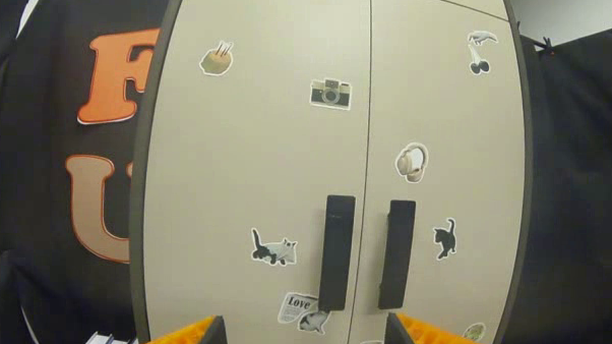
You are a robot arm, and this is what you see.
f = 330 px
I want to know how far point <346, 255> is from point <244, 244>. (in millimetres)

111 millimetres

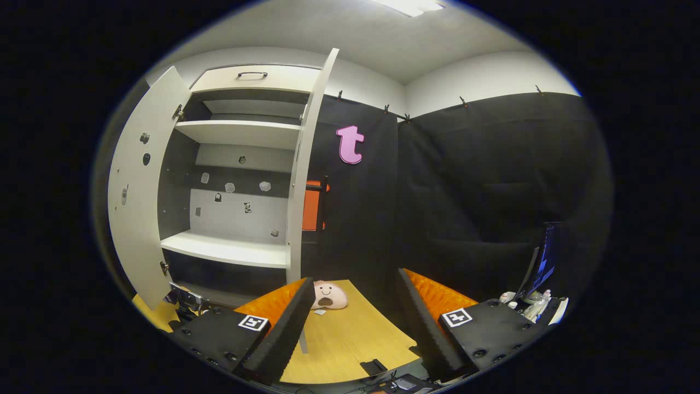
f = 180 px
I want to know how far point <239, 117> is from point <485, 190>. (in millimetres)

1318 millimetres

